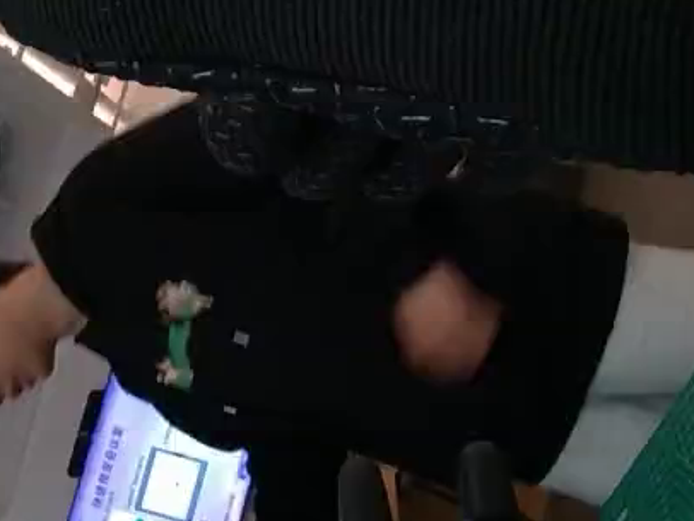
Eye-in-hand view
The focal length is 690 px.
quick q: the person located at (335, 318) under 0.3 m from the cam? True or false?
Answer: False
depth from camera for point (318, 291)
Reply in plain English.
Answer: The photo places point (318, 291) at a depth of 0.626 m.
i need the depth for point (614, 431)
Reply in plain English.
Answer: The depth of point (614, 431) is 0.669 m.
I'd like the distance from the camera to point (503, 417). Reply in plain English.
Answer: Point (503, 417) has a depth from the camera of 0.644 m.
